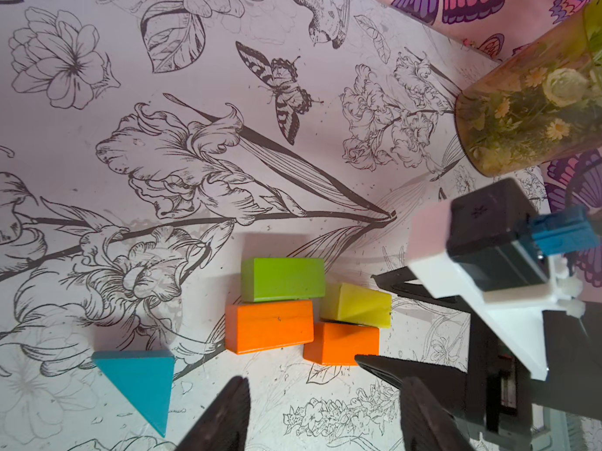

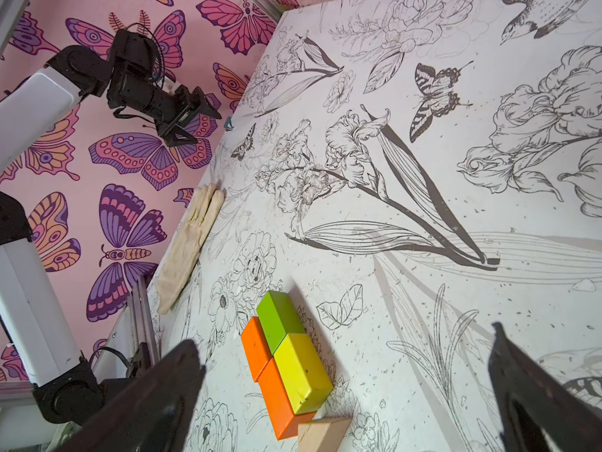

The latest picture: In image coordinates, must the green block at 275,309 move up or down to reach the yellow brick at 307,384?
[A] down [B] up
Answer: [A] down
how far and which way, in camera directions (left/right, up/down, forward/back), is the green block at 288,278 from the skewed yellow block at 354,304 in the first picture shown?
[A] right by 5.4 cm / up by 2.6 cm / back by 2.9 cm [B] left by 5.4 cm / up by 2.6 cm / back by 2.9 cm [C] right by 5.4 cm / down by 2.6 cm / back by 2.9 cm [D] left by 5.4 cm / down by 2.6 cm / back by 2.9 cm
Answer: [B] left by 5.4 cm / up by 2.6 cm / back by 2.9 cm
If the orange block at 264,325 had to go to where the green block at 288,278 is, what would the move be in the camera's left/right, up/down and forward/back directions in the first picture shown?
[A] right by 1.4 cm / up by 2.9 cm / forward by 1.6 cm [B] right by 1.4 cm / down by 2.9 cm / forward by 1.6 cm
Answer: [A] right by 1.4 cm / up by 2.9 cm / forward by 1.6 cm
